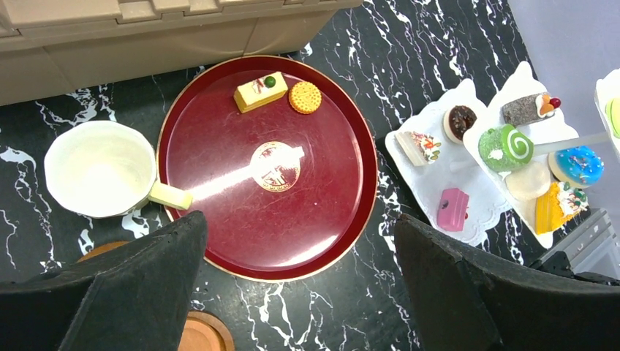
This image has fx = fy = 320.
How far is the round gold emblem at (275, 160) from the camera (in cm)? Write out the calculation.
Real size ~ 6.9 cm
Edges: (270, 191), (279, 143)
Apparent size = sqrt((279 - 270)**2 + (191 - 143)**2) = 49 px
Distance = focal length * real size / apparent size = 320 * 6.9 / 49 = 45.1 cm
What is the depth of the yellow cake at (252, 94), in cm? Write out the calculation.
Real size ~ 7.1 cm
Edges: (235, 102), (284, 81)
Apparent size = sqrt((284 - 235)**2 + (102 - 81)**2) = 53 px
Distance = focal length * real size / apparent size = 320 * 7.1 / 53 = 42.9 cm
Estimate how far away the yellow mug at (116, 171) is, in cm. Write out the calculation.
Real size ~ 8.1 cm
Edges: (112, 121), (121, 214)
Apparent size = sqrt((121 - 112)**2 + (214 - 121)**2) = 93 px
Distance = focal length * real size / apparent size = 320 * 8.1 / 93 = 27.9 cm
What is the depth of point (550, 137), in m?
0.447
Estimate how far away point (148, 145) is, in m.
0.281
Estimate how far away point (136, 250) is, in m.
0.094
